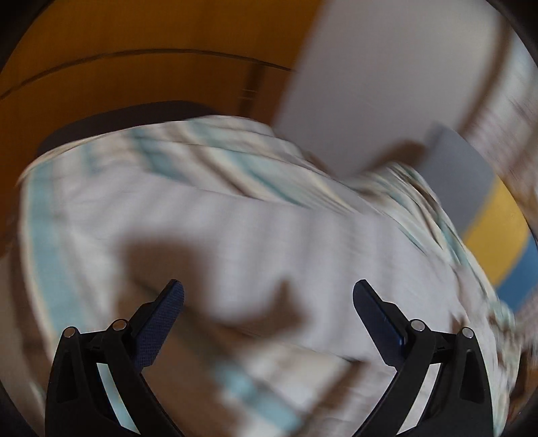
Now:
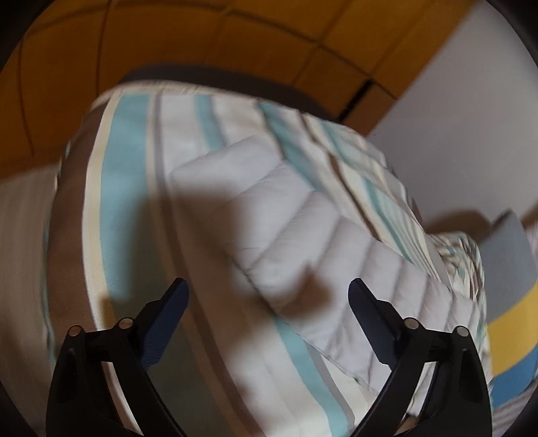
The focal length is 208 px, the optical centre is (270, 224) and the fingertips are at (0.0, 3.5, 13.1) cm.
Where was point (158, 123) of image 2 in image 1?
[54, 179]
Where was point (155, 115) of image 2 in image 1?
[53, 174]
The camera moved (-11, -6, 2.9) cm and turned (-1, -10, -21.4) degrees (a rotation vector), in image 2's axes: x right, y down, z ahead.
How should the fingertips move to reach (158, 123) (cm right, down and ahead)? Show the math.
Match in image 1: (54, 179)
Lens distortion: too large to triangulate
Estimated depth ≈ 19.4 cm
Right of the camera ≈ -12.9 cm
Down from the camera ≈ -11.7 cm
Offset = (right, down, depth) − fingertips = (-12.9, -11.7, 19.4) − (0.0, 3.5, 13.1) = (-12.9, -15.2, 6.3) cm
Is that point where the fingertips would close? no
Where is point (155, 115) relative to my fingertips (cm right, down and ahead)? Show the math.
Match in image 1: (53, 174)
Lens distortion: too large to triangulate
Estimated depth ≈ 19.9 cm
Right of the camera ≈ -13.9 cm
Down from the camera ≈ -13.3 cm
Offset = (right, down, depth) − fingertips = (-13.9, -13.3, 19.9) − (0.0, 3.5, 13.1) = (-13.9, -16.8, 6.8) cm
Is that point where the fingertips would close? no
